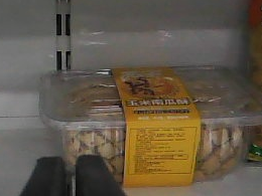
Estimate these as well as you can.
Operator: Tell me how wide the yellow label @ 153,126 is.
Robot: 7.2 cm
